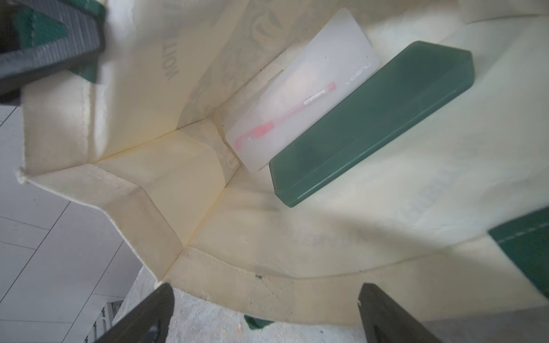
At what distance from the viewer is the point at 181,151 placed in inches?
8.00

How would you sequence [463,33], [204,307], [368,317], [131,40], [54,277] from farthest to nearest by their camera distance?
[54,277] → [204,307] → [463,33] → [131,40] → [368,317]

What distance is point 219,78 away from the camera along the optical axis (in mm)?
207

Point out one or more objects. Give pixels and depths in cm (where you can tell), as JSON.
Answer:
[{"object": "frosted clear pencil case", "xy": [300, 101]}, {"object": "dark green pencil case", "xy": [371, 125], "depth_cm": 17.2}]

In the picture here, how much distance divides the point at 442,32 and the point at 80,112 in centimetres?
29.2

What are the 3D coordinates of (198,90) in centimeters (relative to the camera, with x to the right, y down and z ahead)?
(-7.1, -8.5, 19.8)

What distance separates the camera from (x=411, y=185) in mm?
141

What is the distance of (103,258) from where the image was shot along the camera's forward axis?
0.455 meters

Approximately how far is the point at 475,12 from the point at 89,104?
29.7 cm

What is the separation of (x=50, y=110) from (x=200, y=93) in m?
0.116

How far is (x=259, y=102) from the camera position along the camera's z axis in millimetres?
248

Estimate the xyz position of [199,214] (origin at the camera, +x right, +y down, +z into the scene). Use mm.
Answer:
(-67, 33, 190)

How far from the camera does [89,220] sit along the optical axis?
0.432 meters

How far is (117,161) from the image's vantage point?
0.497 feet

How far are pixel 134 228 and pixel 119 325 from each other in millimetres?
70

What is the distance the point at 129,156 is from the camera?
16.2cm

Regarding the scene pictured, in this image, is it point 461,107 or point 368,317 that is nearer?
point 368,317

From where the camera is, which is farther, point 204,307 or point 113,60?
point 204,307
